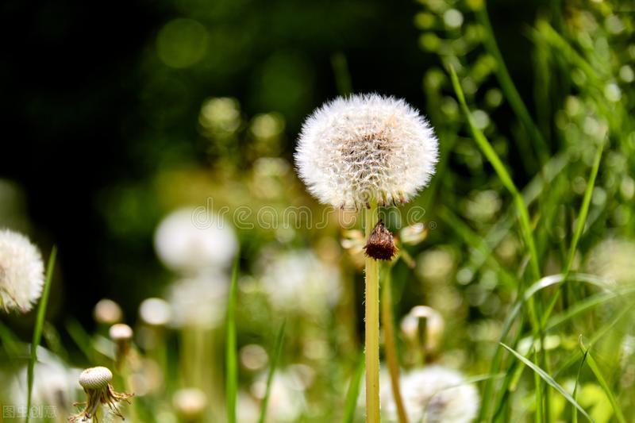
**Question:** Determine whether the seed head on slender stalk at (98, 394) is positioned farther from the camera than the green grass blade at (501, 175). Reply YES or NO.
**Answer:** NO

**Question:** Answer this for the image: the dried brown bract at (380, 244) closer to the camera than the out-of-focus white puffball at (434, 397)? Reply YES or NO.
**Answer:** YES

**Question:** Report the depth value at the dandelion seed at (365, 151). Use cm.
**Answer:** 34.9cm

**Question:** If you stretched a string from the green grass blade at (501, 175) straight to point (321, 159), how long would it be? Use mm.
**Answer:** 97mm

